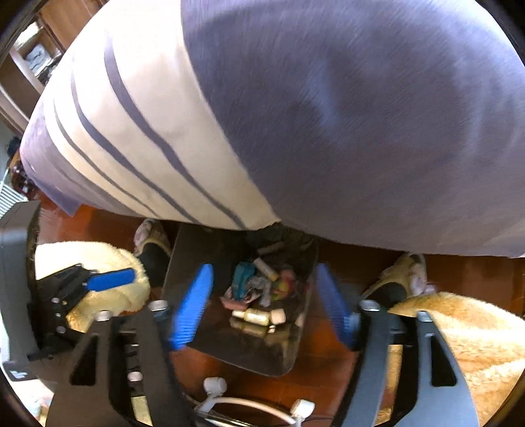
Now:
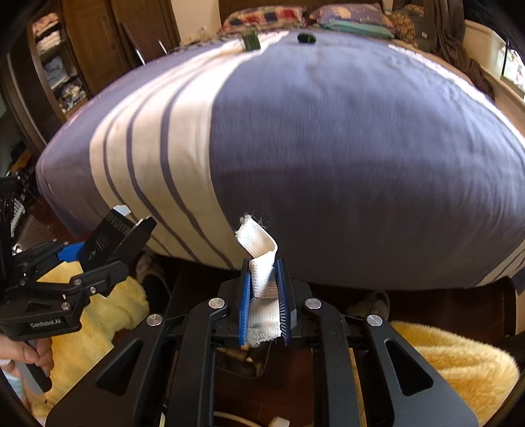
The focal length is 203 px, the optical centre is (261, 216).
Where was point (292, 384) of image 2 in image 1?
[318, 362]
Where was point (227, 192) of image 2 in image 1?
[226, 64]
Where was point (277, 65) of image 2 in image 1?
out of view
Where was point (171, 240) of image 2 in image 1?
[153, 196]
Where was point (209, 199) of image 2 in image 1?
[188, 93]
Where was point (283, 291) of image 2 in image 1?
on the gripper
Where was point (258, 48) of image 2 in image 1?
out of view
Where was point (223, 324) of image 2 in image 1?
on the gripper
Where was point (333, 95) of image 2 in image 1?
out of view
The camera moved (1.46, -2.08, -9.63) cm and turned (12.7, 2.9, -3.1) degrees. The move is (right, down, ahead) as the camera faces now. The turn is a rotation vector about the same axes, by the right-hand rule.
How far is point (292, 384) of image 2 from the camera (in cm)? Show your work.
Match in image 1: (318, 362)
Lens distortion: too large to triangulate
Depth ≈ 37.0 cm
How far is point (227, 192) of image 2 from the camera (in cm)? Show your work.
Match in image 1: (226, 64)
Lens distortion: too large to triangulate
Depth ≈ 16.1 cm
